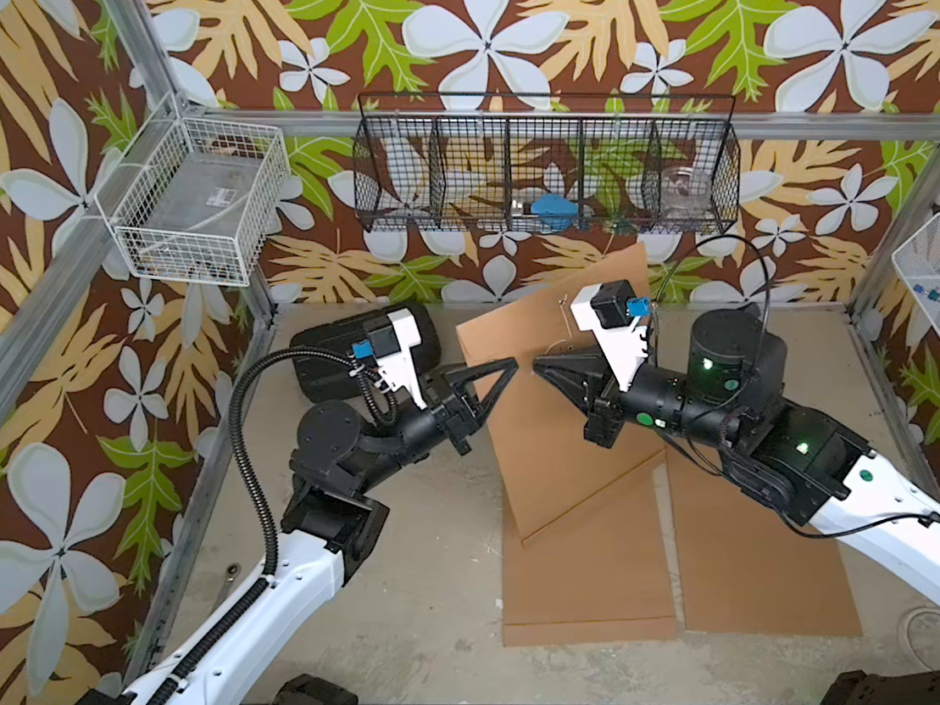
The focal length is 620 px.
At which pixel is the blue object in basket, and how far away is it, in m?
(554, 211), 0.958 m
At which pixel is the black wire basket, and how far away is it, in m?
(516, 164), 0.991 m
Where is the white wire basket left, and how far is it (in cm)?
(216, 190), 88.5 cm
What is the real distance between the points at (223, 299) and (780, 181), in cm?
100.6
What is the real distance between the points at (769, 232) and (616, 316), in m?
0.764
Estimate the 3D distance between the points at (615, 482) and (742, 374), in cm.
38.4
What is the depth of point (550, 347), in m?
0.669
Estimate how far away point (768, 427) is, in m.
0.526
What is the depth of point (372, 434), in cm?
57.4
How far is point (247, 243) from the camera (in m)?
0.822
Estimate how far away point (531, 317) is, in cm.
63.8
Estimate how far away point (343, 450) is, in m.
0.531
